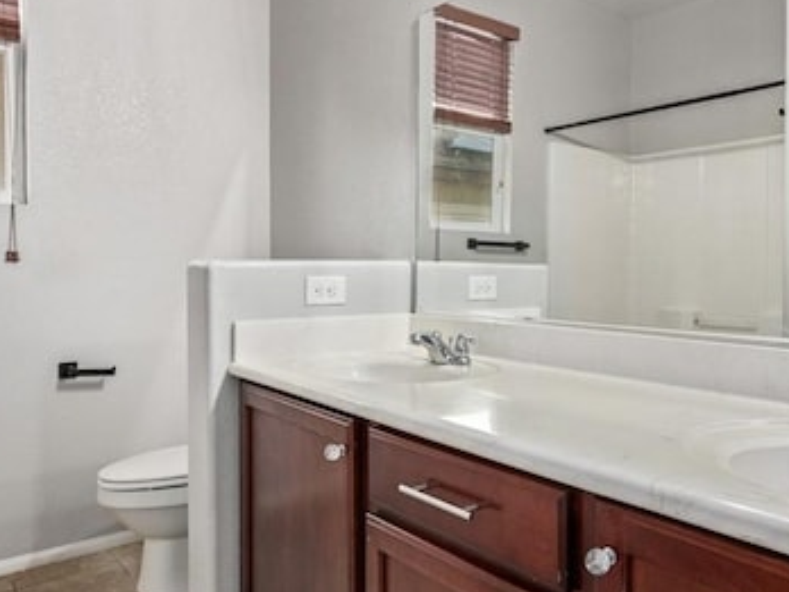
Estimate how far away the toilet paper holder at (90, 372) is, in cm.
253.7
